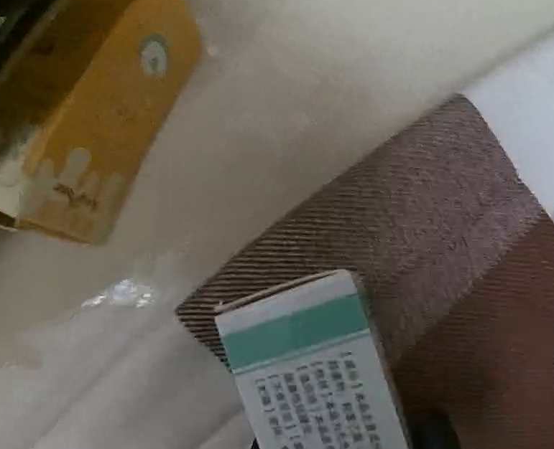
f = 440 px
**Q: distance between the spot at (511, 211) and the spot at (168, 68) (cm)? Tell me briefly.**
That's roughly 12.2 cm.

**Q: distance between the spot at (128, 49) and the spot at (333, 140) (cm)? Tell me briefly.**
That's roughly 7.1 cm.

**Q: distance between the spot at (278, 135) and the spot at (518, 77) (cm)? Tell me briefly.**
That's roughly 8.7 cm.

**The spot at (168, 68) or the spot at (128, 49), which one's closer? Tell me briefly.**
It looks like the spot at (128, 49) is nearer.

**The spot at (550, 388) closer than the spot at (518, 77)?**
Yes.

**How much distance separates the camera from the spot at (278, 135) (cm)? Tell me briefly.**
14.7 cm.

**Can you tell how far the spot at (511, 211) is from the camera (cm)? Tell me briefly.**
It's 12.6 cm away.

